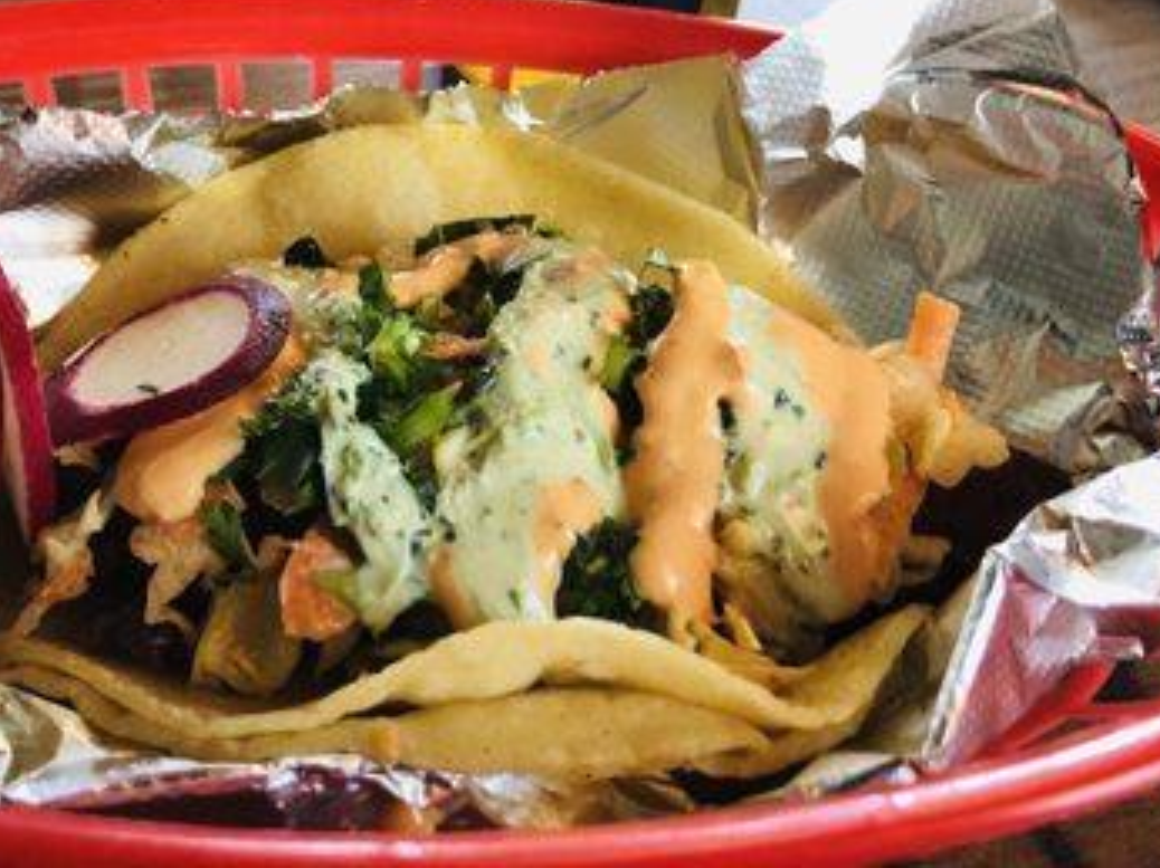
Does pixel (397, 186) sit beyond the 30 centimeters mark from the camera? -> yep
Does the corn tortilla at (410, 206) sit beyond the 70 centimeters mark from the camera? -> nope
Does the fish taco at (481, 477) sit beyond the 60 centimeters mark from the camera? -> nope
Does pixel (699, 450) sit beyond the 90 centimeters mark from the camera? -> nope
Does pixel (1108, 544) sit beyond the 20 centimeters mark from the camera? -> yep
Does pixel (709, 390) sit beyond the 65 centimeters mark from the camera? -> nope
